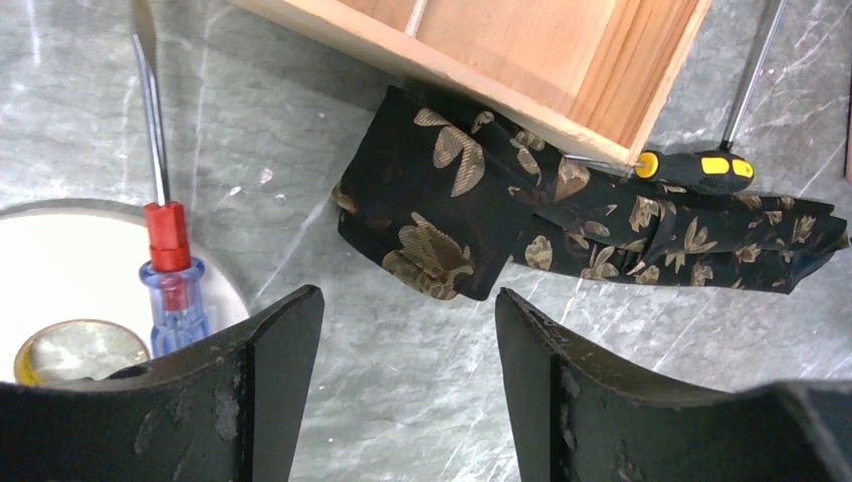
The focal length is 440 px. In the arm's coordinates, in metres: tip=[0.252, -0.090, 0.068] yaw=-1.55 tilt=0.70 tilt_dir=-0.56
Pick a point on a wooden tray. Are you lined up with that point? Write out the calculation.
Wooden tray: pixel (569, 62)
Spot straight below the gripper: (358, 243)
Offset right in the picture ≈ 0.105 m
Offset up in the picture ≈ 0.082 m
Picture right, in the arm's axes = (cos(yaw), sin(yaw)) = (cos(-1.55), sin(-1.55)) = (0.021, -1.000)
Picture up, in the arm's axes = (-sin(yaw), cos(yaw)) = (1.000, 0.021)
Move = offset right * picture right + offset up * picture up = 0.105 * (0.021, -1.000) + 0.082 * (1.000, 0.021) = (0.084, -0.103) m
Target = tip + move = (0.252, -0.090) + (0.084, -0.103) = (0.336, -0.193) m
Distance to move = sqrt(0.084^2 + (-0.103)^2) = 0.133 m
Lined up (within 0.02 m)? 0.133 >= 0.02, so no
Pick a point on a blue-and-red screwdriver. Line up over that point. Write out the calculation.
Blue-and-red screwdriver: pixel (173, 271)
Spot straight below the gripper: (358, 243)
Offset right in the picture ≈ -0.073 m
Offset up in the picture ≈ 0.008 m (as if seen from straight overhead; perspective puts the point's pixel below the landing spot)
Picture right, in the arm's axes = (cos(yaw), sin(yaw)) = (cos(-1.55), sin(-1.55)) = (0.021, -1.000)
Picture up, in the arm's axes = (-sin(yaw), cos(yaw)) = (1.000, 0.021)
Move = offset right * picture right + offset up * picture up = -0.073 * (0.021, -1.000) + 0.008 * (1.000, 0.021) = (0.006, 0.073) m
Target = tip + move = (0.252, -0.090) + (0.006, 0.073) = (0.258, -0.017) m
Distance to move = sqrt(0.006^2 + 0.073^2) = 0.073 m
Lined up before the move (within 0.02 m)? 0.073 >= 0.02, so no
